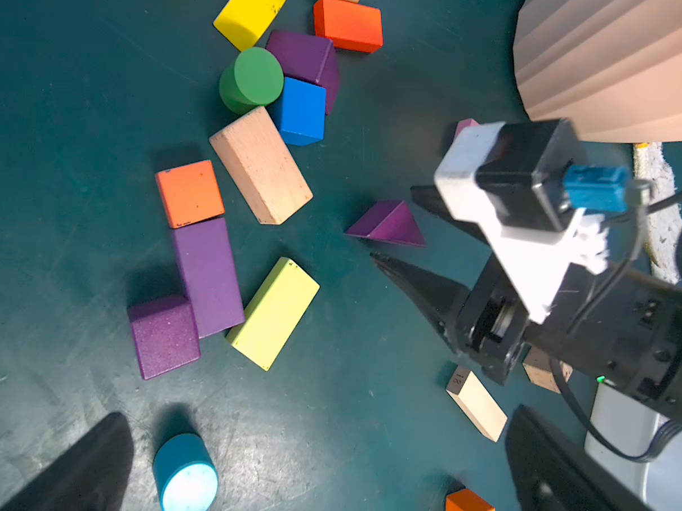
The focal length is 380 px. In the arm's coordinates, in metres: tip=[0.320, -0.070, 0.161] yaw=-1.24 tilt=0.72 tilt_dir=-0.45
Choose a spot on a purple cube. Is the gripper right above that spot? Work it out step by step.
Purple cube: pixel (202, 241)
Going straight down, the gripper lands at: (195, 311)
Error right in the image ≈ 0.006 m
Error up in the image ≈ 0.033 m
Image right, in the arm's axes = (cos(yaw), sin(yaw)) = (cos(-1.24), sin(-1.24)) = (0.325, -0.946)
Image up, in the arm's axes = (-sin(yaw), cos(yaw)) = (0.946, 0.325)
Move = error right × image right + error up × image up = 0.006 × (0.325, -0.946) + 0.033 × (0.946, 0.325) = (0.033, 0.005) m
Goal = tip + move = (0.320, -0.070) + (0.033, 0.005) = (0.353, -0.065) m
Distance to move = √(0.033² + 0.005²) = 0.033 m
Lined up (within 0.02 m)? 0.033 ≥ 0.02, so no
